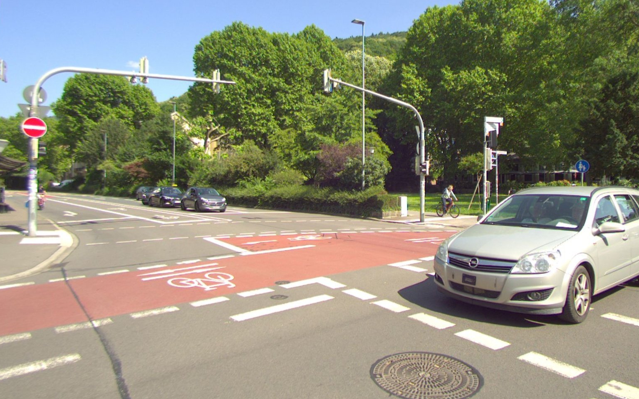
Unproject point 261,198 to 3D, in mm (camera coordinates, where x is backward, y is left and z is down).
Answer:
(-30981, 4225, -110)

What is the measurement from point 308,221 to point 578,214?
518 inches

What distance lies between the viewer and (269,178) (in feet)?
105

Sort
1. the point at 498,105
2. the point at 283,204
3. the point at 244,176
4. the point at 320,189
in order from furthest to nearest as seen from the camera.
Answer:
the point at 498,105, the point at 244,176, the point at 283,204, the point at 320,189

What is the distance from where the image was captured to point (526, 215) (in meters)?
6.14

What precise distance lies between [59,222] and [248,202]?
580 inches

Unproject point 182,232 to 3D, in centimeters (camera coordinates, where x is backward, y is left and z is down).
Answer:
(-1389, 445, 103)

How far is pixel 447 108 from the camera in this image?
6208 cm

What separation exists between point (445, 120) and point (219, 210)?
4723 cm

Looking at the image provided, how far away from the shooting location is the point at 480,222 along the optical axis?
5.71 meters

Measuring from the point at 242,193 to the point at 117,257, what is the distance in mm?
23743

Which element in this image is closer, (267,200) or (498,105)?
(267,200)

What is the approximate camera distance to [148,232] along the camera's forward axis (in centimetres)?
1432

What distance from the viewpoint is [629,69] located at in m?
20.0

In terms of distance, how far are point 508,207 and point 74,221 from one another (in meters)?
19.1

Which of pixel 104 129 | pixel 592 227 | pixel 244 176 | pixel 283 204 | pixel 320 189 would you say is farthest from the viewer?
pixel 104 129

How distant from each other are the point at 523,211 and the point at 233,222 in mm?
12443

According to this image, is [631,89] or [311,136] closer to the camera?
[631,89]

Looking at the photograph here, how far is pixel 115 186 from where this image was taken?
208ft

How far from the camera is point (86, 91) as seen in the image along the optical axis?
260 ft

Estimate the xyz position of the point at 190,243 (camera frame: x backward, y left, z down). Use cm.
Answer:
(-1122, 338, 112)

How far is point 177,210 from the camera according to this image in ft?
81.4

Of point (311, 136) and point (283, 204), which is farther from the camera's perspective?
point (311, 136)
